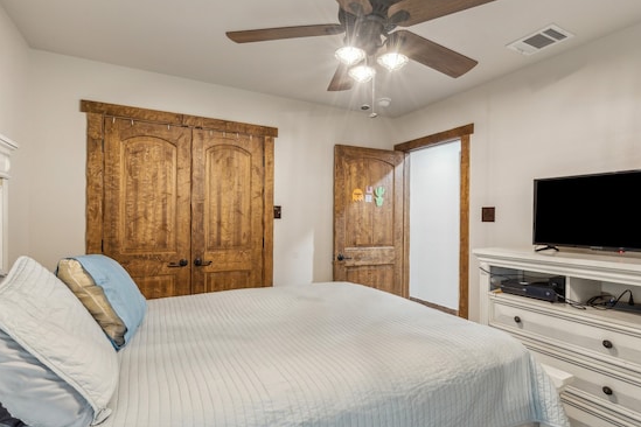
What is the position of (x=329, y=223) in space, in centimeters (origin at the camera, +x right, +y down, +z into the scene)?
(12, 11, 391)

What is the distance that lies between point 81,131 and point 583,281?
3860mm

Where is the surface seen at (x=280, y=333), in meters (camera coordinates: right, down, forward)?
(-0.18, 0.54, 1.56)

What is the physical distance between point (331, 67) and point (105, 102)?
6.33 ft

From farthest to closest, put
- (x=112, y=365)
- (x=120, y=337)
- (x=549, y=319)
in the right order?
(x=549, y=319) → (x=120, y=337) → (x=112, y=365)

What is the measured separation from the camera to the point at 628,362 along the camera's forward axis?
5.63 ft

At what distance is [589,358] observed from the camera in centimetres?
188

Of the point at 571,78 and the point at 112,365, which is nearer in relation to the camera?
the point at 112,365

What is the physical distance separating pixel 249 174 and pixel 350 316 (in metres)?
2.15

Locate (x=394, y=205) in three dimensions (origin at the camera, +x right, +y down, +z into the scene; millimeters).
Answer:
(907, -94, 4154)

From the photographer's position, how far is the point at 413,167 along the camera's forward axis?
5.13 metres

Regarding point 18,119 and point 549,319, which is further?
point 18,119

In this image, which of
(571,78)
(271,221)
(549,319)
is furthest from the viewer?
(271,221)

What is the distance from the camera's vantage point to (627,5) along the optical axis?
194cm

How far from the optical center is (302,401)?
1.02 m

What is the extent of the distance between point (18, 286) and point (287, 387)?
2.68 ft

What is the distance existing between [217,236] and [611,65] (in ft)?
11.2

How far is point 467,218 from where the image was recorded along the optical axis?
3.31m

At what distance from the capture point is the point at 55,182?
285 centimetres

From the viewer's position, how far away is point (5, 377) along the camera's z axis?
2.74 feet

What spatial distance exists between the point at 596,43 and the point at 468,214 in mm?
1627

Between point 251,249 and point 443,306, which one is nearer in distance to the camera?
point 251,249

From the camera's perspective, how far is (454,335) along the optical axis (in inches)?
58.1
